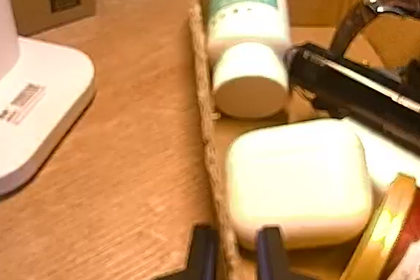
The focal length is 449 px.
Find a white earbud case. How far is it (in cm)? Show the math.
Location: (296, 180)
Opposite edges: (289, 124), (309, 248)
Apparent size = √((309 - 289)² + (248 - 124)²) = 126 px
Actual size ≈ 4.5 cm
Depth = focal length · actual size / apparent size = 449 · 4.5 / 126 = 16.0 cm
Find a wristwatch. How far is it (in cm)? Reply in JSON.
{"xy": [417, 8], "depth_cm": 17.5}
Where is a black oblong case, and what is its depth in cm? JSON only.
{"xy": [388, 104], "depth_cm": 16.7}
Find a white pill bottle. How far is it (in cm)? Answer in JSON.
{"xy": [246, 16], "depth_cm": 20.2}
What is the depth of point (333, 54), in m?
0.180
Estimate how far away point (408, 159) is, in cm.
16.4
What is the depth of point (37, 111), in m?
0.192
